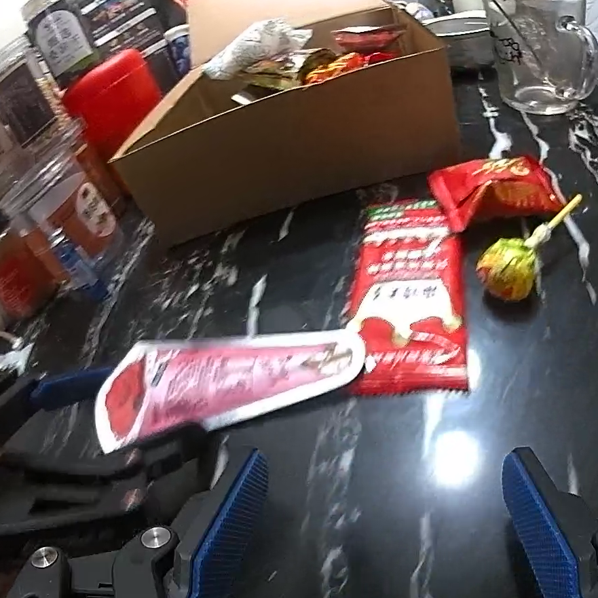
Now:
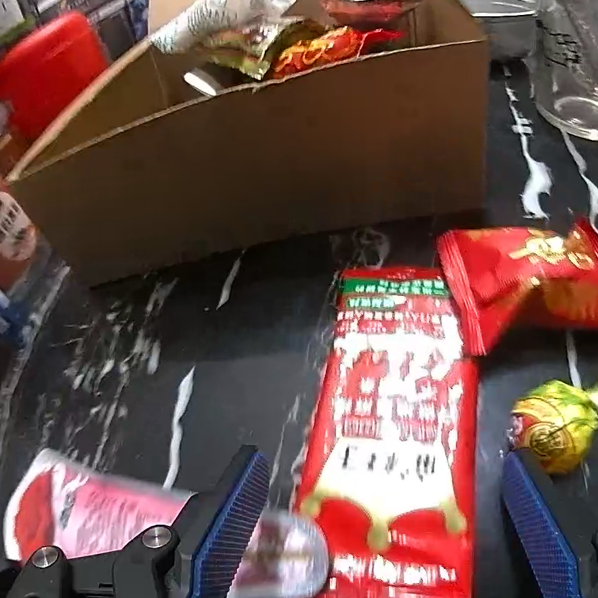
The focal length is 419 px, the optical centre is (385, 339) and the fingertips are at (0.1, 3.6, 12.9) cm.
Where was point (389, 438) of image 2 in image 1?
[405, 279]
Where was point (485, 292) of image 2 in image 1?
[460, 197]
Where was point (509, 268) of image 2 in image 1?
[472, 180]
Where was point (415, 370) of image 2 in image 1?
[419, 244]
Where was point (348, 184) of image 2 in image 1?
[366, 151]
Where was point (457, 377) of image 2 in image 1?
[447, 245]
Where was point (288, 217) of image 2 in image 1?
[326, 178]
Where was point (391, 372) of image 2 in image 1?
[403, 247]
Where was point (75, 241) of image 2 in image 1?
[162, 208]
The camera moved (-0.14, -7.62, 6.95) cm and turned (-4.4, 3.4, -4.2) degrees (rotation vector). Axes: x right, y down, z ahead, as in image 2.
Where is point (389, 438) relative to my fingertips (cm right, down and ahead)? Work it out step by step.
Same point in image 1: (405, 279)
Lens distortion: small
With the camera's turn undone = (405, 279) rotated by (4.4, -3.4, 4.2) degrees = (386, 247)
Parallax in y = 247 - 438 = -191 px
Pixels from centre = 247 - 339 = -92 px
Depth = (focal length * move down - pixels from centre * move ahead) / parallax = (419 * (-7.62) - (-92) * 6.95) / (-191) = (-3192.78 - (-639.4)) / (-191) = -2553.38 / (-191) = 13.4 cm
Right of the camera = (x - centre x) * depth / focal length = (389 - 385) * 13.4 / 419 = 0.1 cm
Down from the camera = (y - centre y) * depth / focal length = (438 - 339) * 13.4 / 419 = 3.2 cm
From the fingertips = (right, down, depth) - fingertips = (0.1, 3.2, 13.4) - (0.1, 3.6, 12.9) = (0.0, -0.4, 0.5) cm
Between the fingers? maybe
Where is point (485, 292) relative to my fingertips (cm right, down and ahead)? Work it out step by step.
Same point in image 1: (460, 197)
Lens distortion: too large to triangulate
Depth ≈ 14.6 cm
Right of the camera = (x - centre x) * depth / focal length = (485 - 385) * 14.6 / 419 = 3.5 cm
Down from the camera = (y - centre y) * depth / focal length = (292 - 339) * 14.6 / 419 = -1.6 cm
From the fingertips = (right, down, depth) - fingertips = (3.5, -1.6, 14.6) - (0.1, 3.6, 12.9) = (3.4, -5.2, 1.7) cm
Between the fingers? no
